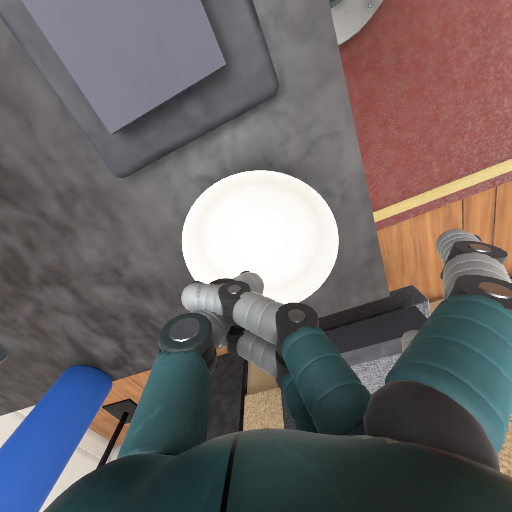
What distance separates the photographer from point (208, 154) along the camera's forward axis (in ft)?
0.73

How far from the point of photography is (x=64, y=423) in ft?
1.02

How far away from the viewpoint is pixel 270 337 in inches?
3.59

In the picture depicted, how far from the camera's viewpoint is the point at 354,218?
252 mm

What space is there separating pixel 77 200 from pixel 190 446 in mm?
284

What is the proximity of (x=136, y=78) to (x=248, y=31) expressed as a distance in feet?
0.30

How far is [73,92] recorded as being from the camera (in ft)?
0.61

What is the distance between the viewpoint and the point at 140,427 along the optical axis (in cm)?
6.4

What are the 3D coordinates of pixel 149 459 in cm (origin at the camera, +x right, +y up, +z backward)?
(-2.0, -3.8, -4.1)

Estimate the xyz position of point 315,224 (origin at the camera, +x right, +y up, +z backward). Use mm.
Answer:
(62, 33, -230)

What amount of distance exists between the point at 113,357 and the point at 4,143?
1.065 feet

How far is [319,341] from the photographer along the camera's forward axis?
77 mm

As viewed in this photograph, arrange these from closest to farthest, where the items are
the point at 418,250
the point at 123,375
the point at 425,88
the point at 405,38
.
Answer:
the point at 123,375, the point at 405,38, the point at 425,88, the point at 418,250

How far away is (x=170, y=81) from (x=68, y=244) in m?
0.23

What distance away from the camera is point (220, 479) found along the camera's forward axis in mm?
28

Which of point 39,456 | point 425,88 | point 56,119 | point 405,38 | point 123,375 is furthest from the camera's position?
point 425,88

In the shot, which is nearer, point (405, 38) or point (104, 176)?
point (104, 176)

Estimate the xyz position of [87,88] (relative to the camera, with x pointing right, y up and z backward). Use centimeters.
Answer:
(-13.0, 13.0, -17.0)

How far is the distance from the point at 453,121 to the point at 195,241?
3.632 ft

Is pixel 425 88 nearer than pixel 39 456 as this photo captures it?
No

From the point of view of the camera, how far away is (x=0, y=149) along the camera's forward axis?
223 mm

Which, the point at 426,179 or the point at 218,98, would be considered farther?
the point at 426,179

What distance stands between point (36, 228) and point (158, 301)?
166 mm
